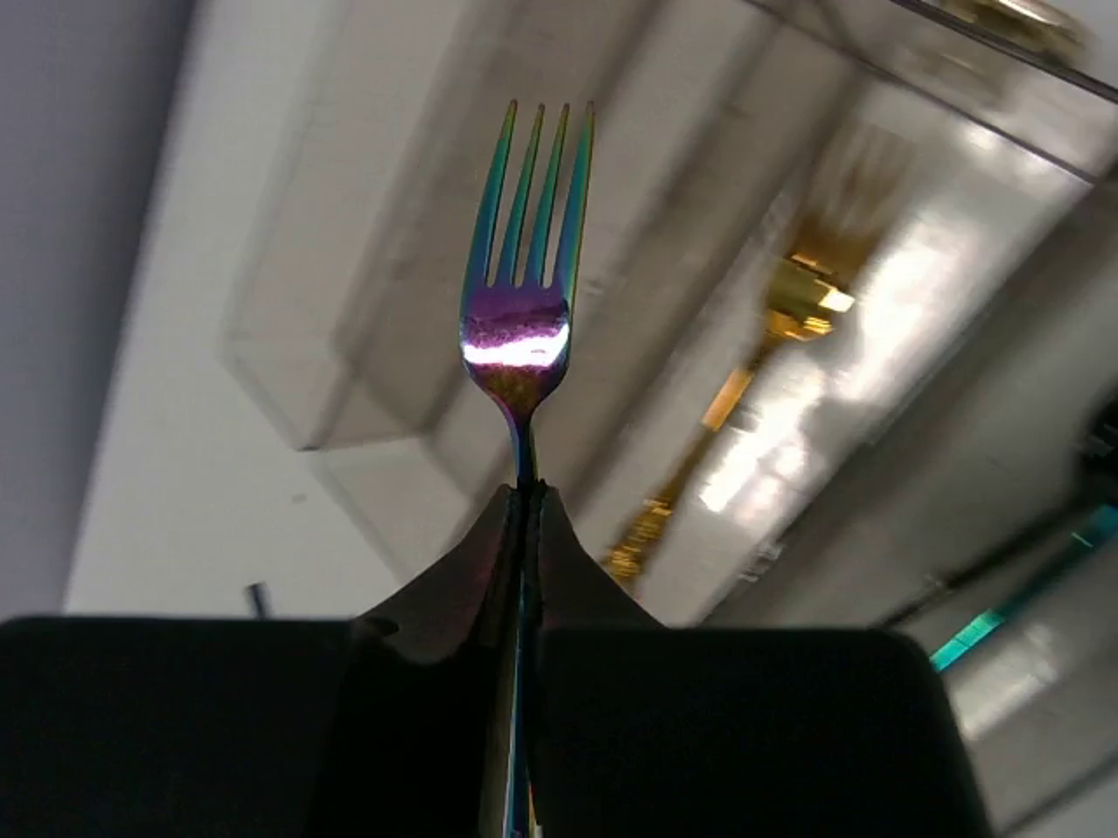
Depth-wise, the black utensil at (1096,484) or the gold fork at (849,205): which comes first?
That would be the black utensil.
